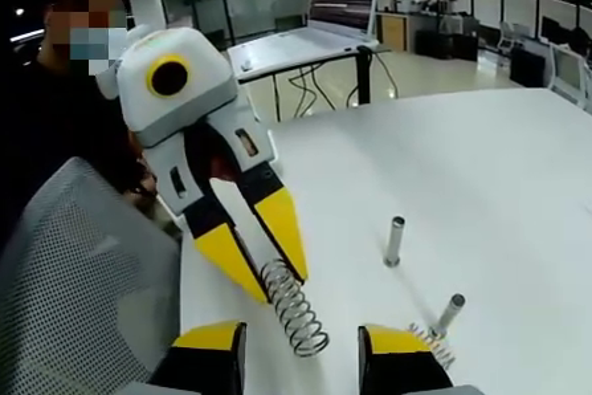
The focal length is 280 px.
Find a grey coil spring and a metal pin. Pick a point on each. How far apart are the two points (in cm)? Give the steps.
Grey coil spring: pixel (274, 271), depth ≈ 14.1 cm
Metal pin: pixel (392, 255), depth ≈ 25.8 cm
Gap across the image ≈ 10.6 cm
Depth gap = 25.8 − 14.1 = 11.7 cm
Distance = √(gap across the image² + depth gap²) = √(10.6² + 11.7²) = 15.8 cm
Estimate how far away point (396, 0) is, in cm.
419.6
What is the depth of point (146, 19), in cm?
417.0
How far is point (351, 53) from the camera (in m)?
0.44
